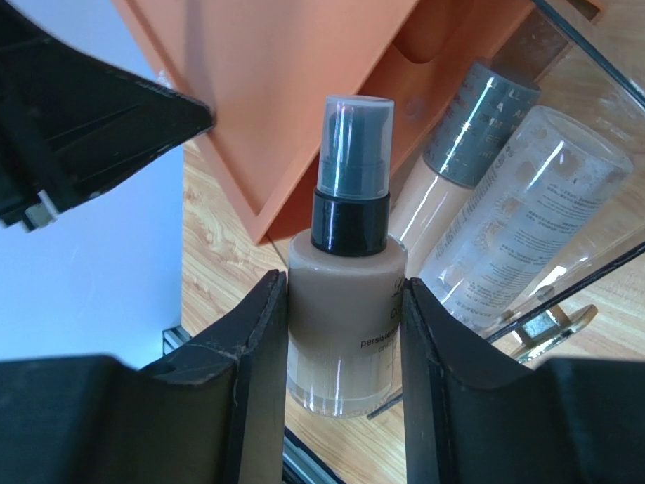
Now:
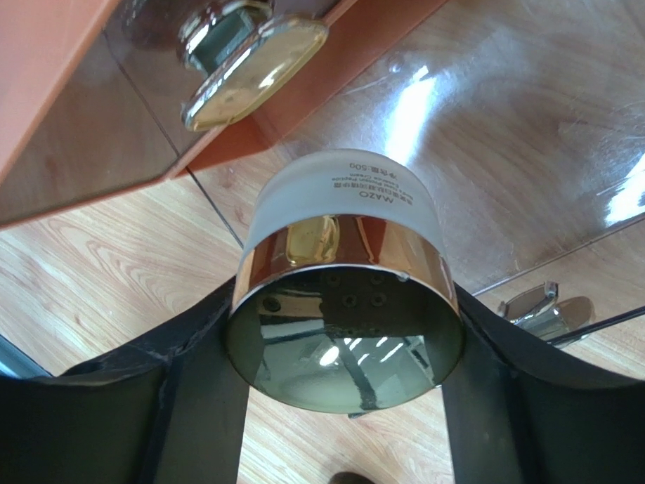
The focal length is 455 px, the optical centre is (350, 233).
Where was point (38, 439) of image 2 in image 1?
on the gripper
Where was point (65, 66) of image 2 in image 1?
[316, 149]
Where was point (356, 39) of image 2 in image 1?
hidden
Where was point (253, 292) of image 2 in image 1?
moved
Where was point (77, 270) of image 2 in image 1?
hidden
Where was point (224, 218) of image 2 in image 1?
hidden
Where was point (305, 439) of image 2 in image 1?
hidden
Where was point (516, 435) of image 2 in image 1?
on the gripper
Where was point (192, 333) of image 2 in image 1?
on the gripper
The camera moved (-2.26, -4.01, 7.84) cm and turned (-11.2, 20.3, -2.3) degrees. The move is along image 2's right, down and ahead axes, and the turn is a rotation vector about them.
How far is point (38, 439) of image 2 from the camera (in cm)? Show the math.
Same point in image 1: it moves with the camera, so can't triangulate
Estimated depth ≈ 4.9 cm
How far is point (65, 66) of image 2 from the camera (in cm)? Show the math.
Same point in image 1: (316, 149)
Lens distortion: small
Without the rotation = (316, 149) rotated by (11.2, -20.3, 2.3) degrees = (140, 33)
Shift in x = 140 - 65 = 75 px
Pixels from centre = 140 - 350 = -210 px
Depth = (focal length × move right - pixels from centre × move ahead) / shift = (455 × (-2.26) - (-210) × 7.84) / 75 = (-1028.3 - (-1646.4)) / 75 = 618.1 / 75 = 8.2 cm
